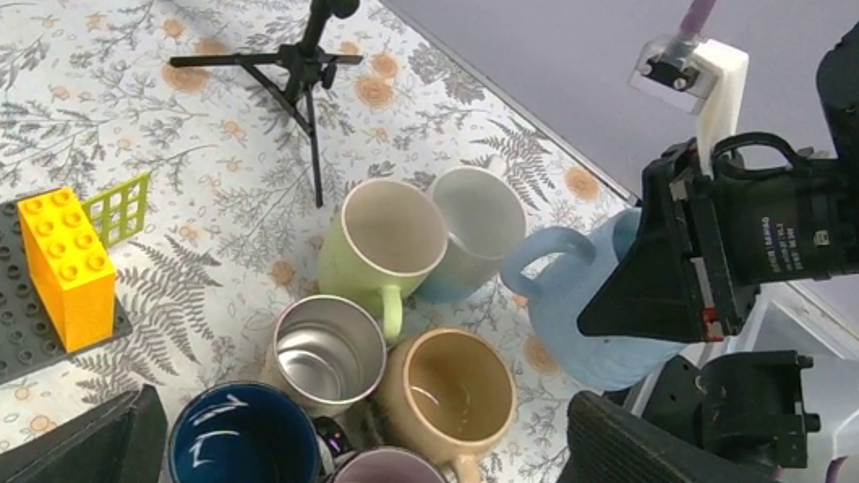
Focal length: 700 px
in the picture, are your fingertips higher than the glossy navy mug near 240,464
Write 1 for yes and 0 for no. 1.
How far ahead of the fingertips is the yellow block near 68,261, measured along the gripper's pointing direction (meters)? Around 0.197 m forward.
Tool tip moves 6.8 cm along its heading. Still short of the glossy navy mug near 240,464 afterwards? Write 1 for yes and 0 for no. 1
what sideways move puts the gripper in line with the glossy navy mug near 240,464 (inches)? Just about 3.5 in left.
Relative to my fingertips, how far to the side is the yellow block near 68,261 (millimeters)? Roughly 172 mm left for the yellow block near 68,261.
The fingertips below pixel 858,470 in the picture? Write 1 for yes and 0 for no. 0.
